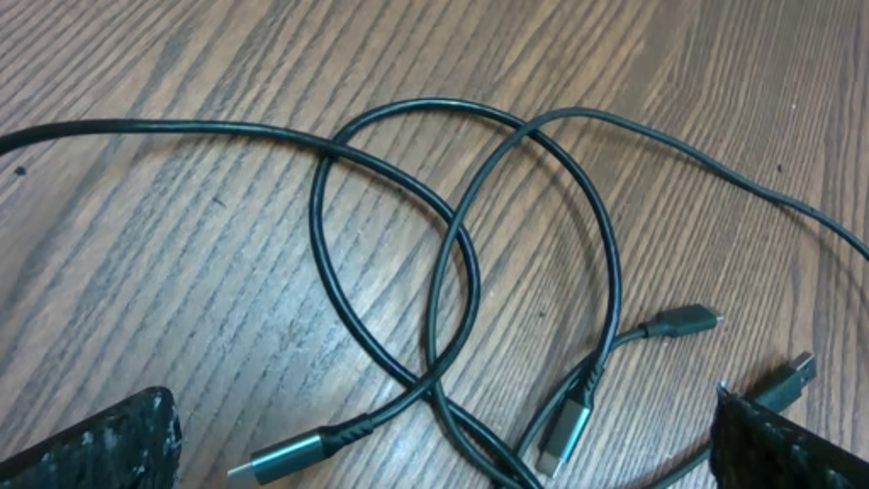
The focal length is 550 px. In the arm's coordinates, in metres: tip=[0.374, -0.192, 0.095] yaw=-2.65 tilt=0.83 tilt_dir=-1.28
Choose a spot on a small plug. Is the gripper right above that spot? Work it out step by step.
Small plug: pixel (686, 320)
Spot straight below the gripper: (390, 421)
Error right in the picture ≈ 0.121 m
Error up in the picture ≈ 0.040 m
Picture right, in the arm's axes = (cos(yaw), sin(yaw)) = (cos(-2.65), sin(-2.65)) = (-0.882, -0.472)
Picture up, in the arm's axes = (-sin(yaw), cos(yaw)) = (0.472, -0.882)
Move = error right × picture right + error up × picture up = 0.121 × (-0.882, -0.472) + 0.040 × (0.472, -0.882) = (-0.088, -0.092) m
Target = tip + move = (0.374, -0.192) + (-0.088, -0.092) = (0.286, -0.284) m
Distance to move = √((-0.088)² + (-0.092)²) = 0.127 m
Lined up (within 0.02 m)? 0.127 ≥ 0.02, so no
